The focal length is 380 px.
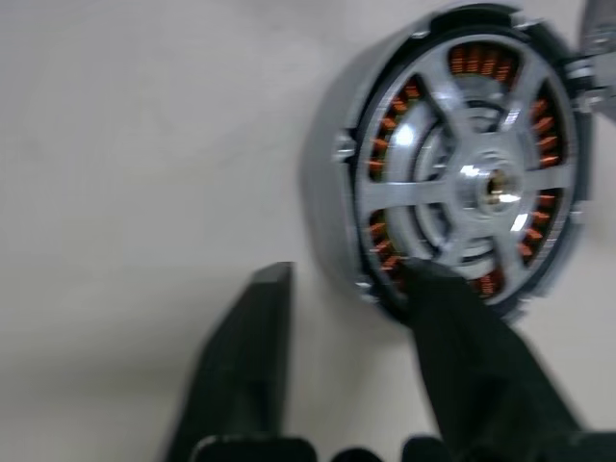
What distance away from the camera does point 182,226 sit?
0.350 feet

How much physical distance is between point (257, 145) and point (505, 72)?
76mm

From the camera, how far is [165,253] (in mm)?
106

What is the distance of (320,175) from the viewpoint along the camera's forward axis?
11.2 cm

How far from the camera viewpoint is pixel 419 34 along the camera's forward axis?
0.315ft

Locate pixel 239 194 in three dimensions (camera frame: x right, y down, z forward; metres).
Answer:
(-0.018, -0.010, 0.111)

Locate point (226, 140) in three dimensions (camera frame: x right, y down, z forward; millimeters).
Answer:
(-21, -26, 107)

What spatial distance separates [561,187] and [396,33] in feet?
0.242

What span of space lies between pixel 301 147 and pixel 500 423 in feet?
0.275

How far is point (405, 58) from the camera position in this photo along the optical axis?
9.9 centimetres

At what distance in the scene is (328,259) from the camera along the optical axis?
12.2 centimetres

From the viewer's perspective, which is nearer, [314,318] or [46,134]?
[46,134]

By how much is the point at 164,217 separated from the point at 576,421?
0.323 feet

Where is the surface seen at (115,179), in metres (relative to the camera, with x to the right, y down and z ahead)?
(-0.049, -0.013, 0.099)

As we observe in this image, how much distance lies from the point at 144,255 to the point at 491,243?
0.344ft

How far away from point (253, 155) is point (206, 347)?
60mm

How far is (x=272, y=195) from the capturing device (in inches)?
4.49

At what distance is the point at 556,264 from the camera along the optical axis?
0.129m

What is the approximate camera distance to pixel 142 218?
0.103 meters

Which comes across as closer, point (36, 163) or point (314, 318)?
point (36, 163)
